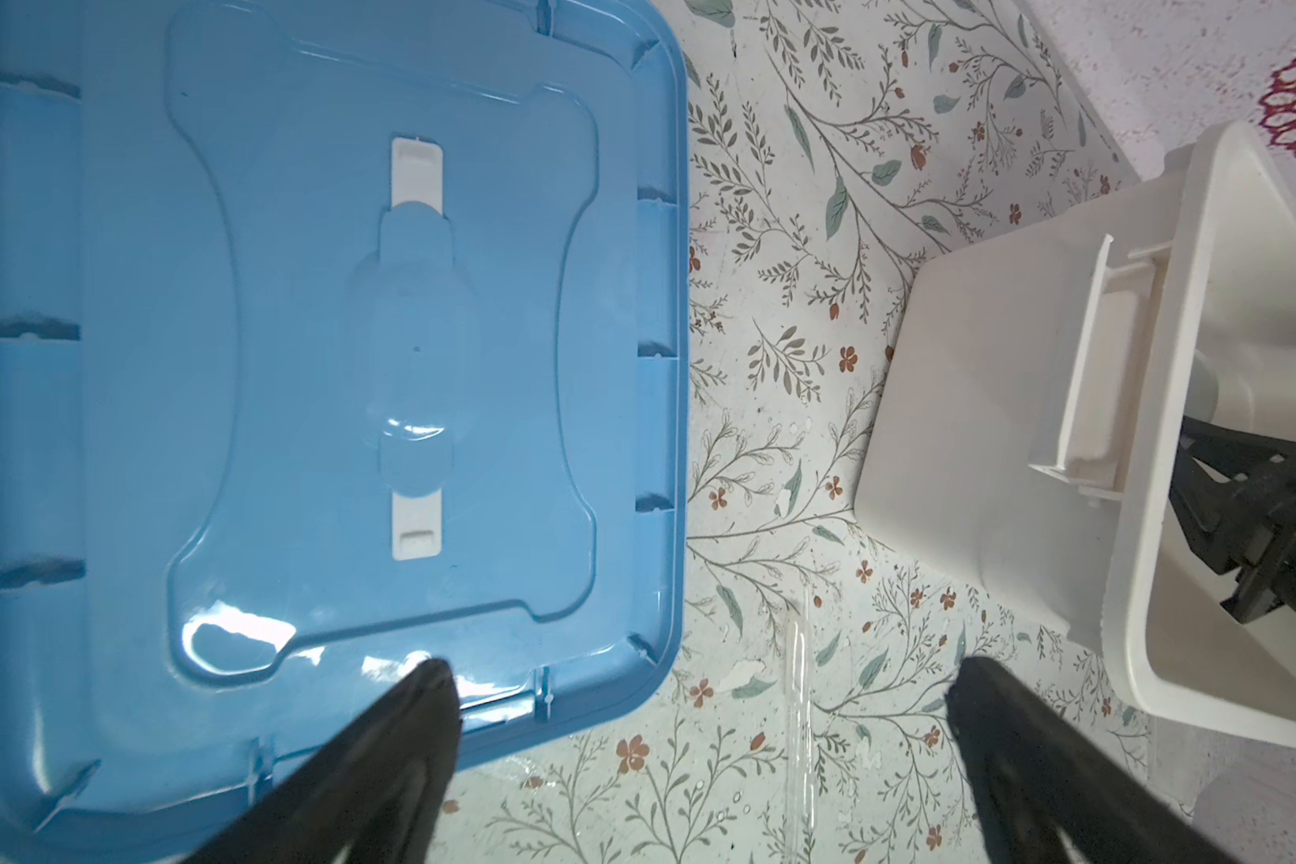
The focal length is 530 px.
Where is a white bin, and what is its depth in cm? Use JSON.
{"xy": [1071, 431], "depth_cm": 22.3}
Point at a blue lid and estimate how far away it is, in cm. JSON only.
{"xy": [344, 184], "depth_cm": 21.3}
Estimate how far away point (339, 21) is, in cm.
21.1
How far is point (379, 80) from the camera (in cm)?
21.8
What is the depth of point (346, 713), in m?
0.217
